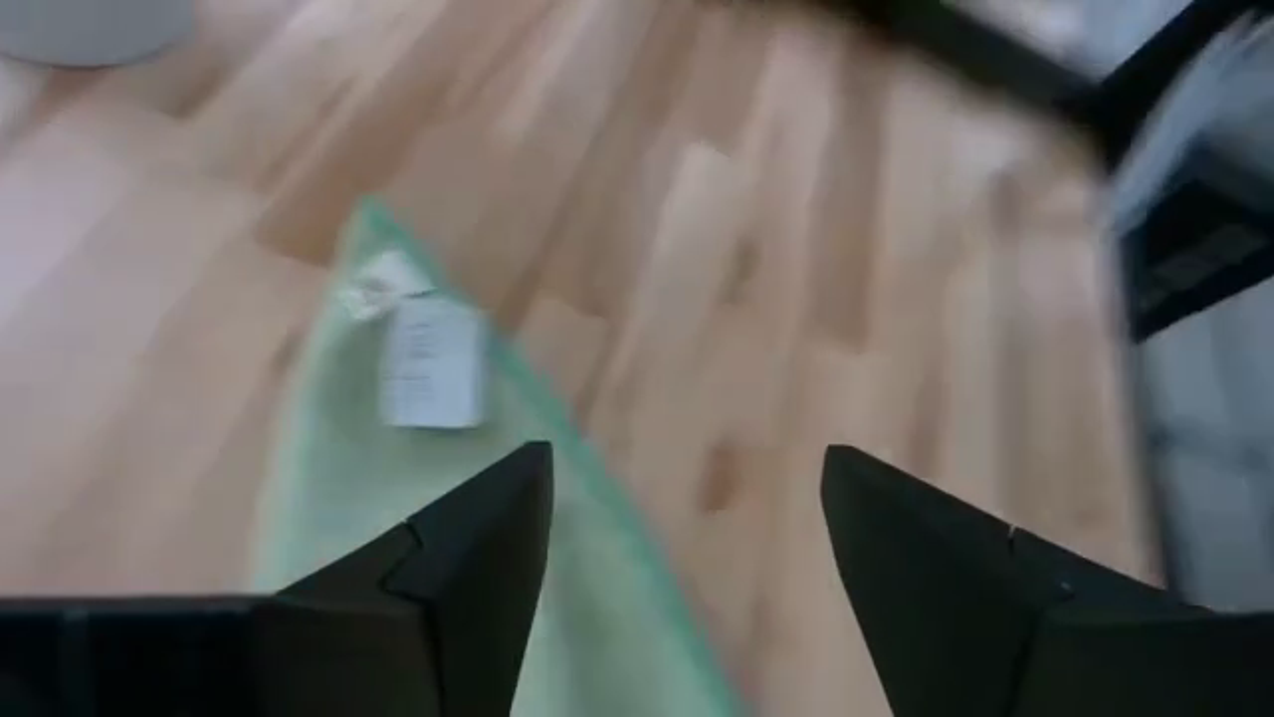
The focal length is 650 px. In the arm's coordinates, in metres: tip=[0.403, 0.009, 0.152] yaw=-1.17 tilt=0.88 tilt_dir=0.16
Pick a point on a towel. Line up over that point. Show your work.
Towel: at (399, 478)
Going straight down, the gripper lands at: (550, 614)
Error right in the picture ≈ -0.064 m
Error up in the picture ≈ 0.049 m
Picture right, in the arm's axes = (cos(yaw), sin(yaw)) = (cos(-1.17), sin(-1.17)) = (0.390, -0.921)
Picture up, in the arm's axes = (-sin(yaw), cos(yaw)) = (0.921, 0.390)
Move = error right · picture right + error up · picture up = -0.064 · (0.390, -0.921) + 0.049 · (0.921, 0.390) = (0.020, 0.078) m
New position = tip + move = (0.403, 0.009) + (0.020, 0.078) = (0.423, 0.087) m
Length of the move = √(0.020² + 0.078²) = 0.081 m
Already lined up (within 0.02 m)? 0.081 ≥ 0.02, so no
